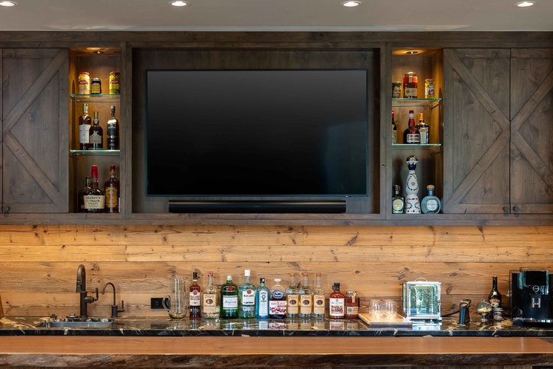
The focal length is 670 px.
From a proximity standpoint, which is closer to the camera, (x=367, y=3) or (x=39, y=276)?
(x=367, y=3)

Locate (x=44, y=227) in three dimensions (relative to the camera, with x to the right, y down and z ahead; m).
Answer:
(-1.49, 0.28, 4.28)

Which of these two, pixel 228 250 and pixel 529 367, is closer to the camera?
pixel 529 367

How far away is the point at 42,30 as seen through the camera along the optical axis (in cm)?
399

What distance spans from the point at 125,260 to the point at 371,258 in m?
1.59

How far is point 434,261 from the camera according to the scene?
439cm

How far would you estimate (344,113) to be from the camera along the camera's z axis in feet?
13.6

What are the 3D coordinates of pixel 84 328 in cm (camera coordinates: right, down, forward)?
(-111, 83, 381)

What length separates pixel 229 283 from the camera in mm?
4184

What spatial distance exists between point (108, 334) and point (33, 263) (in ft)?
3.03

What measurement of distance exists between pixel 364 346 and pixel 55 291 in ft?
8.42

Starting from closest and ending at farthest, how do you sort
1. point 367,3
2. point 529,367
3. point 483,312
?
point 529,367 → point 367,3 → point 483,312

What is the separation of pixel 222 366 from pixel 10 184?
237 cm

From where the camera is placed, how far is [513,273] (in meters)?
4.25

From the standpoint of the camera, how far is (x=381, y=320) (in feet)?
13.1

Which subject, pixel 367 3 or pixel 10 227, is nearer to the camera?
pixel 367 3

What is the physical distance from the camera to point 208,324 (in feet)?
12.8

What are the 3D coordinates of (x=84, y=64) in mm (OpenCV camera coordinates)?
(-1210, -746, 4261)

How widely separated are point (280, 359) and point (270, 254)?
7.19ft

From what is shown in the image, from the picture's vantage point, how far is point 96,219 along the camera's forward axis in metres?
3.97

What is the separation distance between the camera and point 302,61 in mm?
4187

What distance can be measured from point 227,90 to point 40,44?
1137mm

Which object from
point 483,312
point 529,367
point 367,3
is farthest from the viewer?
point 483,312
